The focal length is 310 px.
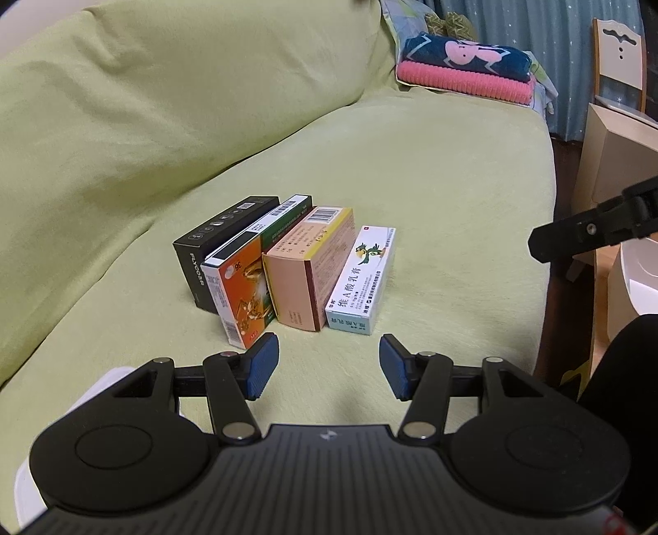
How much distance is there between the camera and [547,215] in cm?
36.0

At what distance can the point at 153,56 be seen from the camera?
14.83 inches

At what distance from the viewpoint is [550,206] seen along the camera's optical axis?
381 mm

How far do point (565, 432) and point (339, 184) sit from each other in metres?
0.448

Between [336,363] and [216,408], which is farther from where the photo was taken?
[336,363]

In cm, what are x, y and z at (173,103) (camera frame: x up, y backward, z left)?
(30.2, -44.8, 28.9)

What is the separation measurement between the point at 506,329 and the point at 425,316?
0.080 metres

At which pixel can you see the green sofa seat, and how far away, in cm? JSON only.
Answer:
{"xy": [432, 173], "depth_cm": 44.2}

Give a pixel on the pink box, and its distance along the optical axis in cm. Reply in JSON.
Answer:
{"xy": [309, 268], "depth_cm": 23.3}

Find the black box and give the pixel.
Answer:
[222,241]

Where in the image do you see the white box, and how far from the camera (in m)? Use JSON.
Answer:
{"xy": [364, 275], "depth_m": 0.282}

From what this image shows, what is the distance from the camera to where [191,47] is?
1.377 feet

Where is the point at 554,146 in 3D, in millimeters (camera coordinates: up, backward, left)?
(758, -1414, -1374)

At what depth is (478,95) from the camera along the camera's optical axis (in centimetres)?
86.3

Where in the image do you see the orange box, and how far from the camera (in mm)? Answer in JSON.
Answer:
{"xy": [243, 283], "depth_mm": 241}

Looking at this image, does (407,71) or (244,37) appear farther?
(407,71)

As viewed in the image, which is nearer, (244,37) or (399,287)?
(399,287)

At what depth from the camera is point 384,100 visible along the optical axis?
829 millimetres

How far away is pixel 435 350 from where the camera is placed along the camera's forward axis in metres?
0.245

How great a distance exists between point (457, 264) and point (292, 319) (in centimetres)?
18.2

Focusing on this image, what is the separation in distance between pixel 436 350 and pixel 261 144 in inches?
23.06

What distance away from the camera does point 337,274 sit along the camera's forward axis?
0.917 ft
